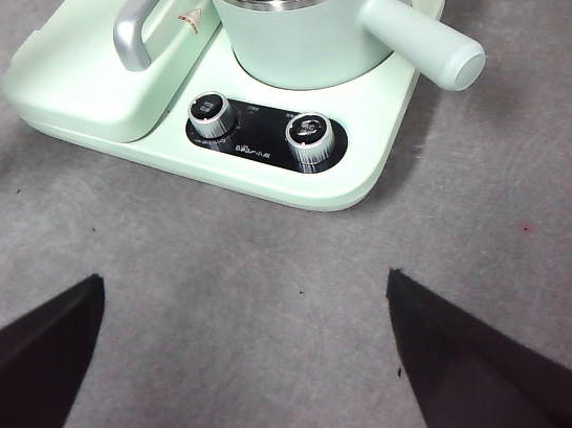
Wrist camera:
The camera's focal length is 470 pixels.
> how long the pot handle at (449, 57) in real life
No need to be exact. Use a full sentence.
The physical length of the pot handle at (449, 57) comes to roughly 9 cm.
